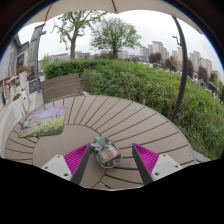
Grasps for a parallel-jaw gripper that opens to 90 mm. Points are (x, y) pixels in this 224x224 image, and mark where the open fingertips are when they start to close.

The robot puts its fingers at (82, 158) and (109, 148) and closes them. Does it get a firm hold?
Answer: No

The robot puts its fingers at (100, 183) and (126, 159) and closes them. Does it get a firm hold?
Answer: No

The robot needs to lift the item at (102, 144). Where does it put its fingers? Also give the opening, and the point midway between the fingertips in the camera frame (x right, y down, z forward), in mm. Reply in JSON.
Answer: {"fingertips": [[91, 160], [117, 147]], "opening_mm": 78, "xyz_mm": [-17, 107, 204]}

